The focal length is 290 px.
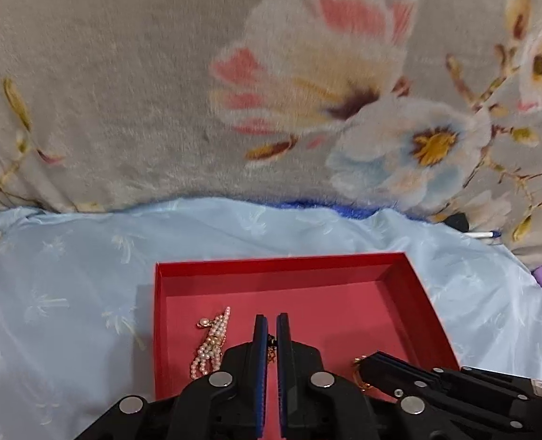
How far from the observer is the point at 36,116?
0.22m

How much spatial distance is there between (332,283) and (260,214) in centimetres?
12.1

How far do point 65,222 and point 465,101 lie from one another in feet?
1.62

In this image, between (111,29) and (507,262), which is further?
(507,262)

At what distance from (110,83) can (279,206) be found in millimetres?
244

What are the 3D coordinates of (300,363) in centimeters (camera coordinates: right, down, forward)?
(1.0, 4.7, 8.7)

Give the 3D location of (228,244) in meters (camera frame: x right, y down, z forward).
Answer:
(-0.045, 0.026, 0.311)

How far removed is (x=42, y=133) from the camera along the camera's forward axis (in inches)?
9.30

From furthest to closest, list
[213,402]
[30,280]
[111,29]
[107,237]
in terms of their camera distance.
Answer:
[107,237] > [30,280] > [111,29] > [213,402]

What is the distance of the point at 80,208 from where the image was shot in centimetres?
32.3

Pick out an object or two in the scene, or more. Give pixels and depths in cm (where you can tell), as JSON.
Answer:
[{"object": "red tray", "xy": [281, 266], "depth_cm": 25.1}, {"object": "pearl strand", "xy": [211, 340]}, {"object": "cloth", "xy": [33, 317], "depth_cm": 19.3}, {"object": "grey floral blanket", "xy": [272, 81], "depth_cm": 24.7}]

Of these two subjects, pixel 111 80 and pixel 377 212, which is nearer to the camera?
pixel 111 80

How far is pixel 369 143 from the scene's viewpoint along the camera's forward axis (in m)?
0.31

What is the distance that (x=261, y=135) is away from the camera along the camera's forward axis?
0.29m

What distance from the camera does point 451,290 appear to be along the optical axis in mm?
305

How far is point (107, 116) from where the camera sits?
9.66 inches

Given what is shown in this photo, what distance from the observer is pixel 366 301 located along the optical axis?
0.28 m

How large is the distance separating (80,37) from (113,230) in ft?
0.70
